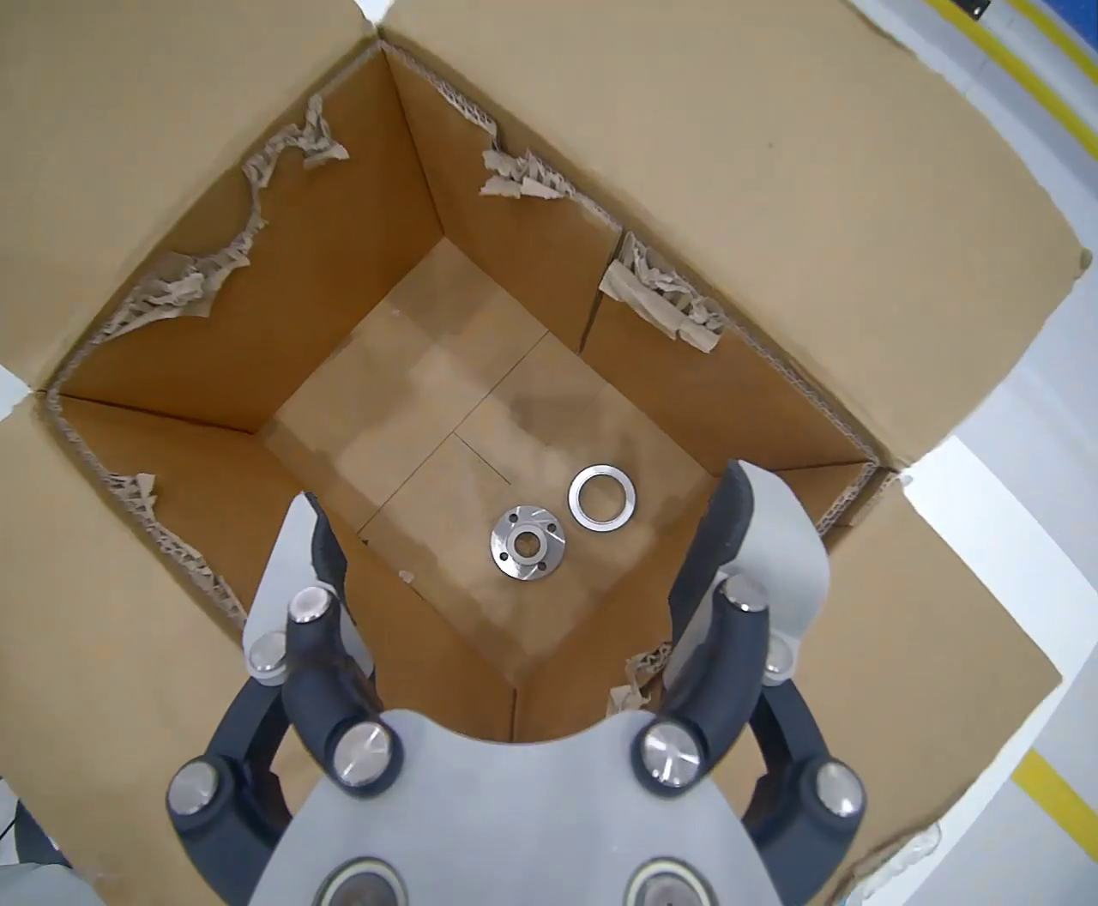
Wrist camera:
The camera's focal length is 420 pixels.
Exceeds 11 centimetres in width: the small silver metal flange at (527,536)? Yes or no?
no

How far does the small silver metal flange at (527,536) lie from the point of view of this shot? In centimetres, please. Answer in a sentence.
The camera sees the small silver metal flange at (527,536) at a depth of 32.3 centimetres.

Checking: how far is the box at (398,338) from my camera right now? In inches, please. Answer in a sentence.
The box at (398,338) sits 13.1 inches from the camera.

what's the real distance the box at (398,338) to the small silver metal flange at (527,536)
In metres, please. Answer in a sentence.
As the crow flies, the box at (398,338) to the small silver metal flange at (527,536) is 0.189 metres.

